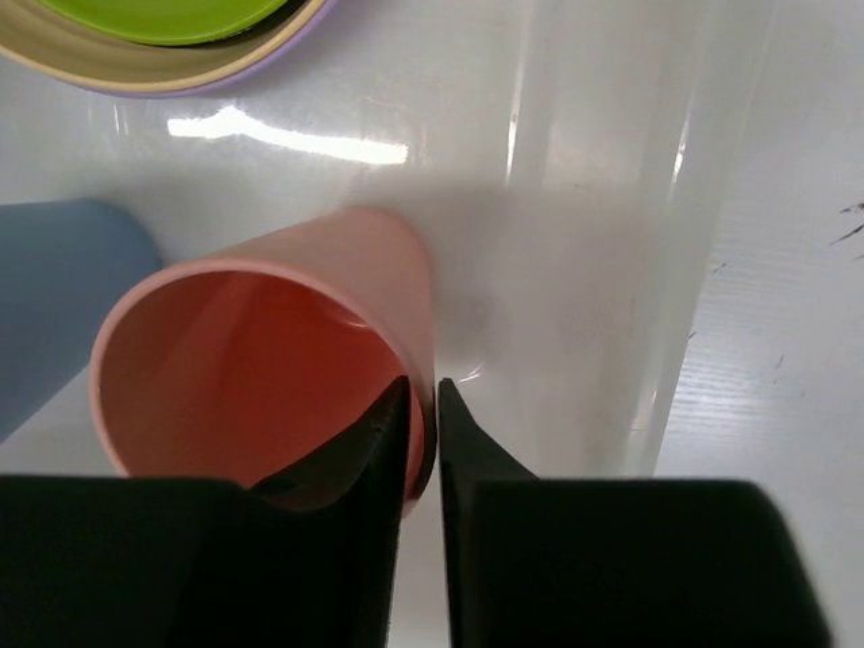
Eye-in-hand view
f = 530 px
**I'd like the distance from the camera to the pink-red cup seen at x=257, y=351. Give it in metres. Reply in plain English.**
It's 0.195 m away.

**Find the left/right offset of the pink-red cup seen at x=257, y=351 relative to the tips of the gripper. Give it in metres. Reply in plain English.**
Roughly 0.063 m to the left for the pink-red cup seen at x=257, y=351.

